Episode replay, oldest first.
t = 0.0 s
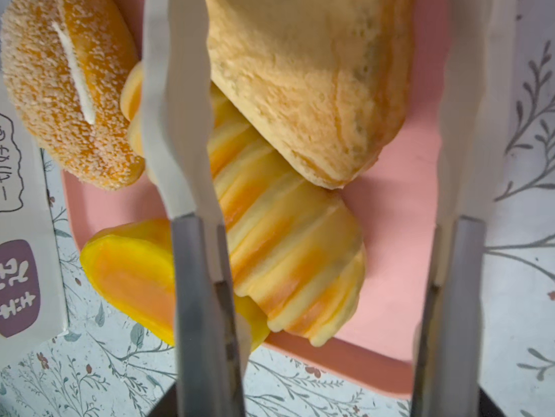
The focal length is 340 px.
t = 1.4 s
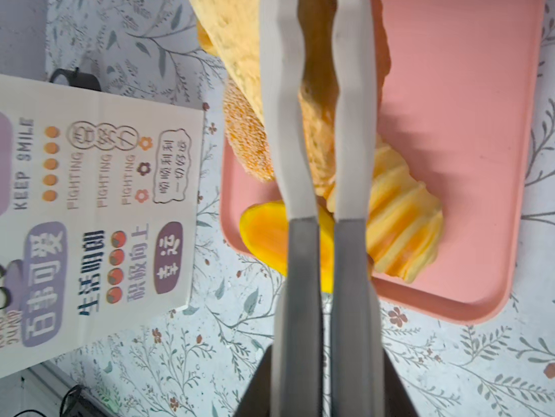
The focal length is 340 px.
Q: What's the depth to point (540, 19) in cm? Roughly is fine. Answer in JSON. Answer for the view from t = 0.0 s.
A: {"value_cm": 10}
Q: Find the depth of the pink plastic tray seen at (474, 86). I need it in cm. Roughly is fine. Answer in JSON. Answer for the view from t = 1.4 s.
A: {"value_cm": 21}
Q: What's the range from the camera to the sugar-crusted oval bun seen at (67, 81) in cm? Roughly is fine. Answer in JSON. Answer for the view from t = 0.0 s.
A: {"value_cm": 17}
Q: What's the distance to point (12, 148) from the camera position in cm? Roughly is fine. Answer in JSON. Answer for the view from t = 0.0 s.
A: {"value_cm": 29}
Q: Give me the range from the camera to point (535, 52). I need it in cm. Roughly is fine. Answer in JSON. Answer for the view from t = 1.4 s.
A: {"value_cm": 18}
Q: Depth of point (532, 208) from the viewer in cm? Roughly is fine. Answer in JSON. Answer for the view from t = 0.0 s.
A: {"value_cm": 12}
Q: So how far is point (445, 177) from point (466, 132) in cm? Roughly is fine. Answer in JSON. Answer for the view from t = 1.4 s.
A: {"value_cm": 3}
